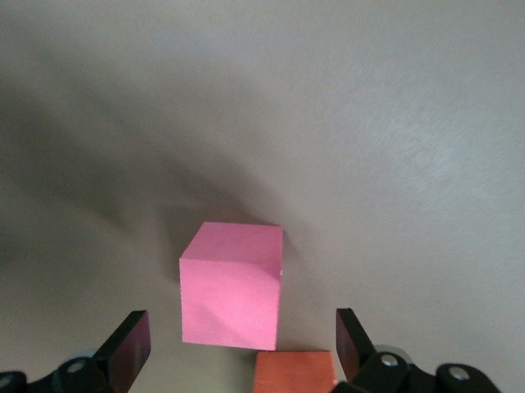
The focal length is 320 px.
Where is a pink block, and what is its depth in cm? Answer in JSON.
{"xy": [232, 261], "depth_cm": 17.5}
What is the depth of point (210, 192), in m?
0.228
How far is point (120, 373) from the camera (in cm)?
11.9
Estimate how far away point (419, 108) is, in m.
0.202
